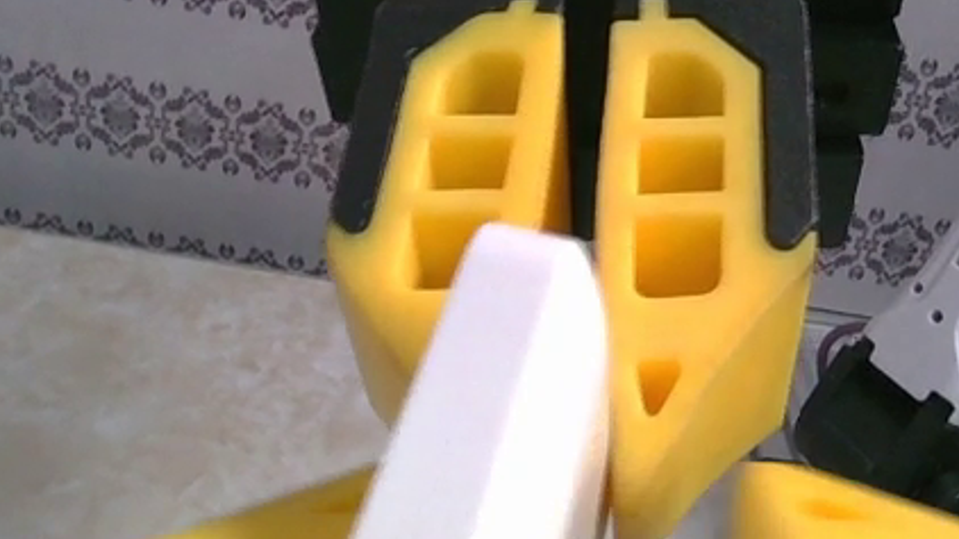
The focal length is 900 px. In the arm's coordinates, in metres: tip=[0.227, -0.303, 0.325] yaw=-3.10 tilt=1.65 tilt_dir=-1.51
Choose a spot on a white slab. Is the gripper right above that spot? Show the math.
White slab: at (498, 444)
Where the gripper would land: (592, 504)
Gap right in the picture ≈ -0.011 m
Gap up in the picture ≈ -0.022 m, ignoring height (the point only appears above the landing spot because of the viewpoint)
Picture right, in the arm's axes = (cos(yaw), sin(yaw)) = (cos(-3.10), sin(-3.10)) = (-0.999, -0.042)
Picture up, in the arm's axes = (-sin(yaw), cos(yaw)) = (0.042, -0.999)
Move = gap right · picture right + gap up · picture up = -0.011 · (-0.999, -0.042) + (-0.022) · (0.042, -0.999) = (0.010, 0.022) m
New position = tip + move = (0.227, -0.303) + (0.010, 0.022) = (0.237, -0.281) m
Length of the move = √(0.010² + 0.022²) = 0.024 m
Lined up (within 0.02 m)? 0.024 ≥ 0.02, so no
